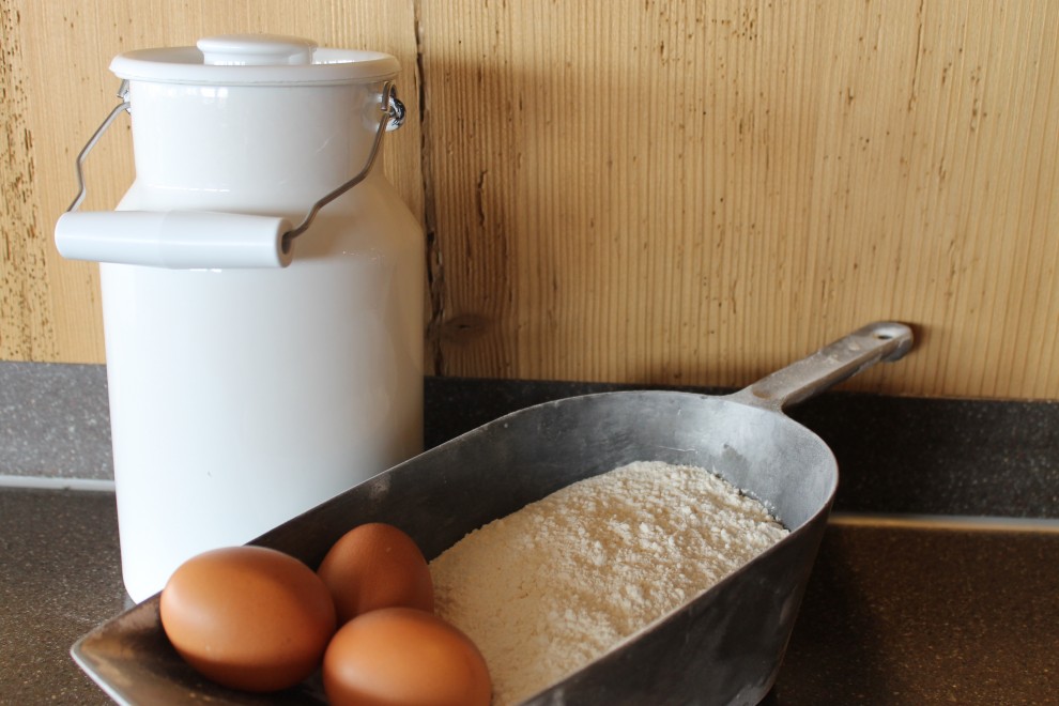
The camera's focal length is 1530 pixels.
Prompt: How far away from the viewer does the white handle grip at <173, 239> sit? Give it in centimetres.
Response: That's 58.2 centimetres.

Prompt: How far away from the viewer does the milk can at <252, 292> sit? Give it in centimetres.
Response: That's 61.8 centimetres.

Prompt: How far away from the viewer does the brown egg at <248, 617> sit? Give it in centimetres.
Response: That's 53.6 centimetres.

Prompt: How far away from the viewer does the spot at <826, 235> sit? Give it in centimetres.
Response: That's 74.2 centimetres.

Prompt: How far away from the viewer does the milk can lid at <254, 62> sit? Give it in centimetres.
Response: That's 62.4 centimetres.

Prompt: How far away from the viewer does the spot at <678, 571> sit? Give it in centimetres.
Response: That's 62.1 centimetres.

